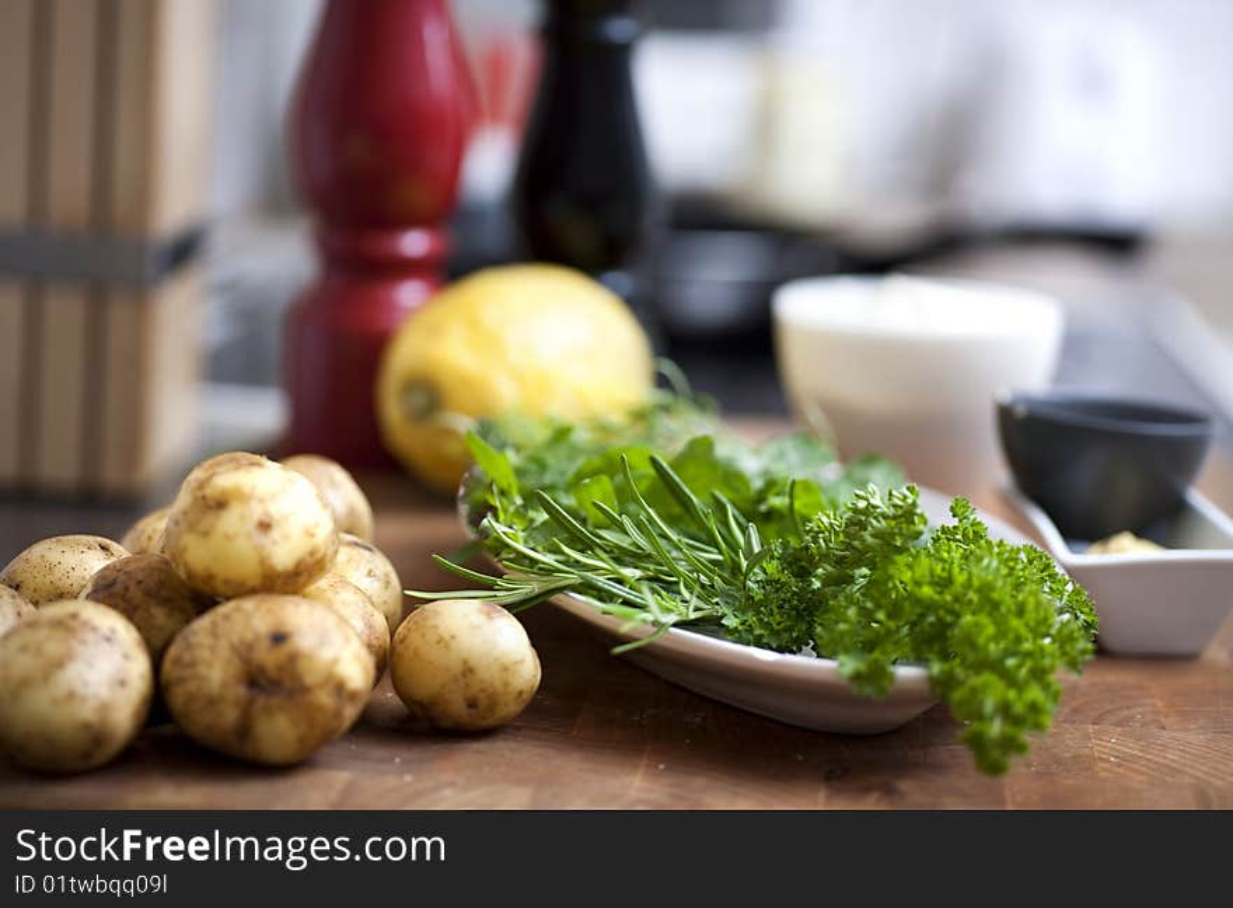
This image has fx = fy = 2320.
how long is the small white bowl at pixel (912, 367)
Use millimetres. Number only. 98
How far should the jaws open to grab the black bowl at pixel (1101, 458)? Use millimetres. Number only. 61
For a two-finger grasp, how wide is the potato at pixel (266, 678)? Use millimetres. Number only. 50
